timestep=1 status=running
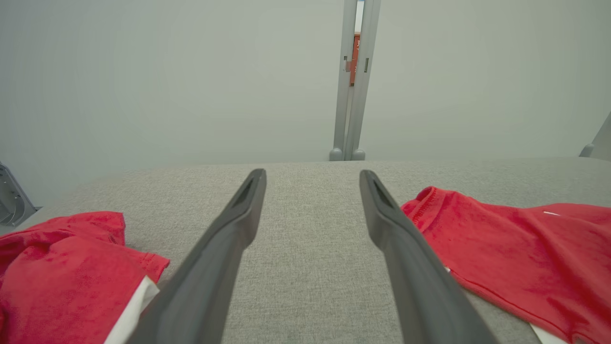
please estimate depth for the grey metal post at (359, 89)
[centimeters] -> 63.3
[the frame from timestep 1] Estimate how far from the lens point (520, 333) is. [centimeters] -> 16.3
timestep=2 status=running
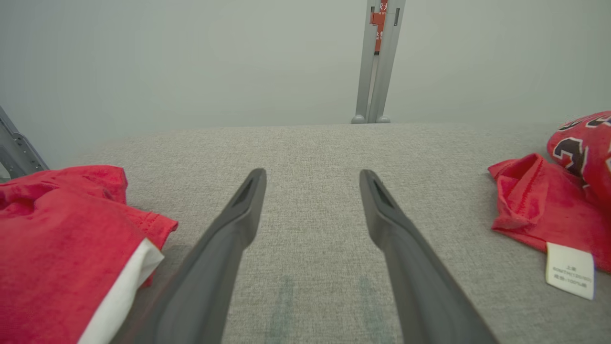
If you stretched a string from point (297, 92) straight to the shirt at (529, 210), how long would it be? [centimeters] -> 54.2
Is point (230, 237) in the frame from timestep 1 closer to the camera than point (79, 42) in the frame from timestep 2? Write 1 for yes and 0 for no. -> 1
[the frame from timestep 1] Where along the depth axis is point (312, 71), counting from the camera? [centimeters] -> 60.8
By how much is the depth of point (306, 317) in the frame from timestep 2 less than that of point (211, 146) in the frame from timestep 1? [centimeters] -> 55.2
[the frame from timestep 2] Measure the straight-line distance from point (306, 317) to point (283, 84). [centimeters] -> 56.3
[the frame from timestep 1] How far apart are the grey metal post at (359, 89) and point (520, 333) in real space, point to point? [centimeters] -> 57.4
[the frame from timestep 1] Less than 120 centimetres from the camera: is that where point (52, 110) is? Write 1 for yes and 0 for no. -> 1
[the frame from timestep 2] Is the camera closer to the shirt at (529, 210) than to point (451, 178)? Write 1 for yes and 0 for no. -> 1
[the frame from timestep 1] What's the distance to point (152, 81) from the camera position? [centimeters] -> 58.2
